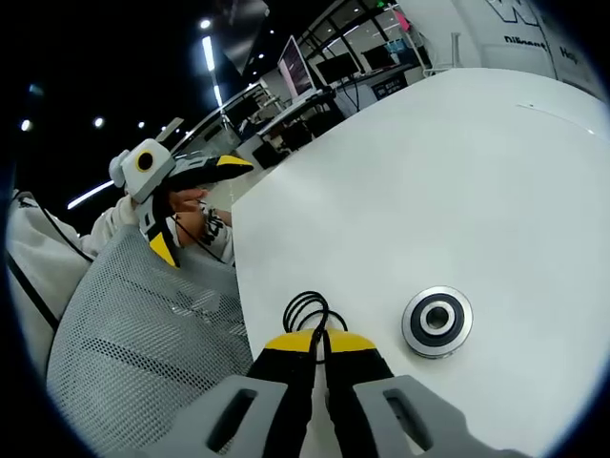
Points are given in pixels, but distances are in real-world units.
Query: The point at [307, 281] to the point at [377, 166], how far?
Result: about 18.2 cm
Query: What distance is the point at [454, 350] from the camera at?
Result: about 7.3 cm
Query: How far does the camera sit from the point at [254, 349]?
Result: about 16.1 cm
Query: Estimate the camera's range to the point at [377, 166].
Result: about 25.8 cm
Query: Depth estimate for the point at [418, 308], please.
Result: about 9.7 cm
